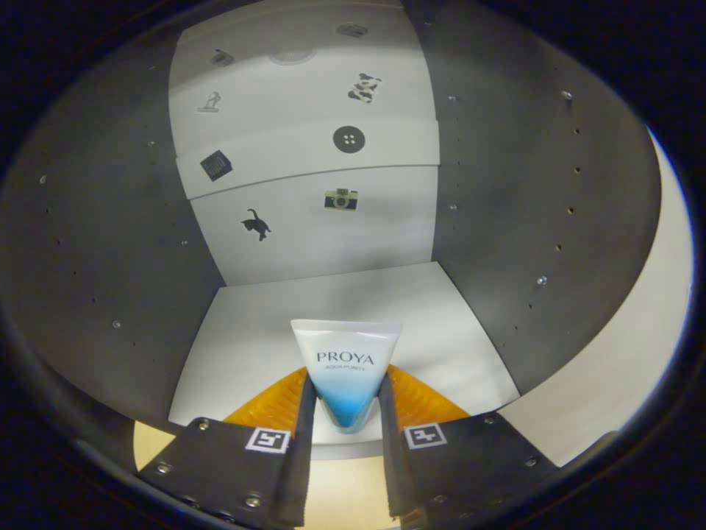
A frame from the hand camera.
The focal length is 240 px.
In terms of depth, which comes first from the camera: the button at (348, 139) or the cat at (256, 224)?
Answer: the button
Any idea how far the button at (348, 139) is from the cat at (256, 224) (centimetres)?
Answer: 17.7 centimeters
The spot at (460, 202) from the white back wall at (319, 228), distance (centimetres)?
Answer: 18.6 centimeters
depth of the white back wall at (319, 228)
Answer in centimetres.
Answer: 32.3 centimeters
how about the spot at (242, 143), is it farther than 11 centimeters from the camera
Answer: yes
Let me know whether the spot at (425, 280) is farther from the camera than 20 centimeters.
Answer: yes
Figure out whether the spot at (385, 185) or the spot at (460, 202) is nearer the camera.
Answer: the spot at (460, 202)
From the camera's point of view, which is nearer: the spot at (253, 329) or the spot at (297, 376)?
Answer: the spot at (297, 376)
